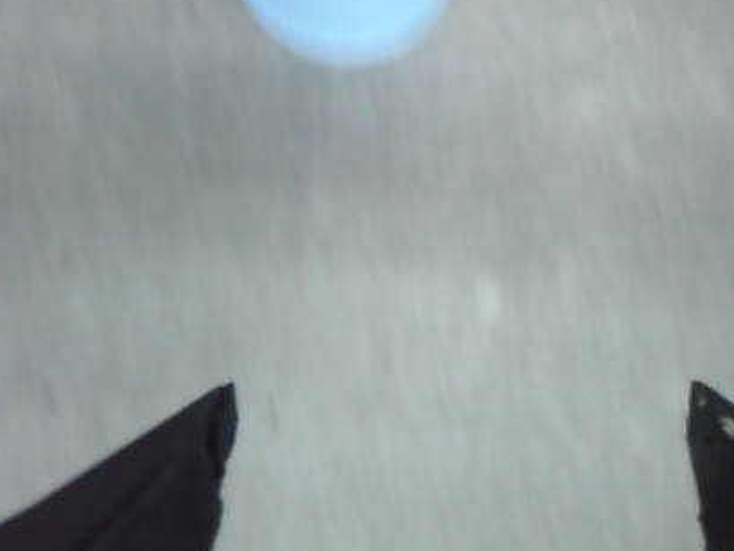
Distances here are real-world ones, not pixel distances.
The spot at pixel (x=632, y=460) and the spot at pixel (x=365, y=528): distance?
approx 3.9 in
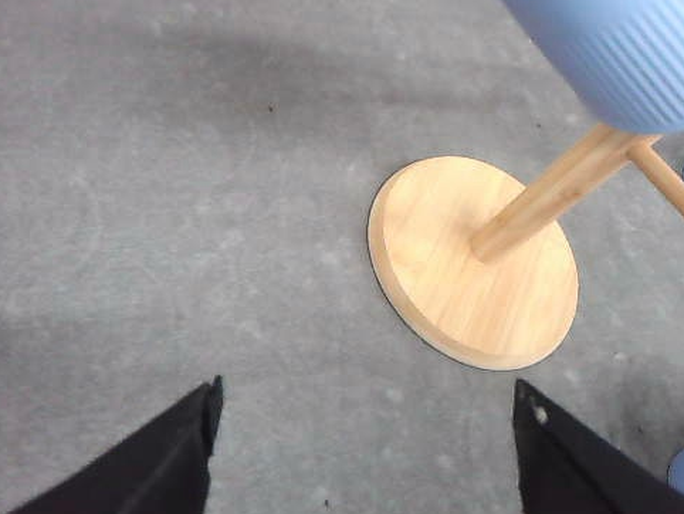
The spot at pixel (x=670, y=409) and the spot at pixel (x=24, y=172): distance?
approx 16.7 in
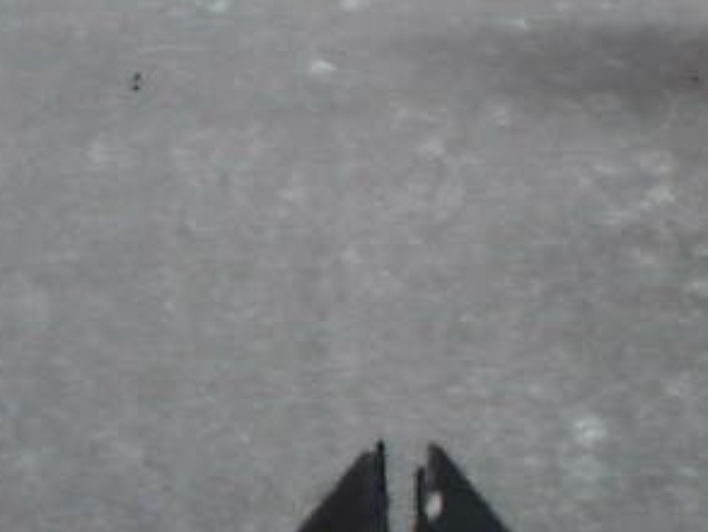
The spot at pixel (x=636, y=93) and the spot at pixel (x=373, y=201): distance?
approx 5.6 in
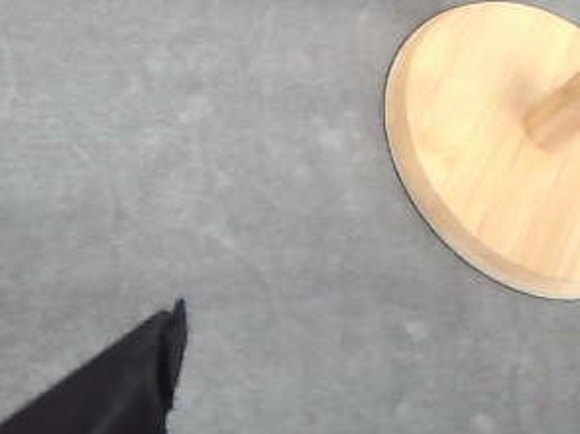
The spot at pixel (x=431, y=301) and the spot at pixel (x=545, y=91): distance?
approx 5.0 in
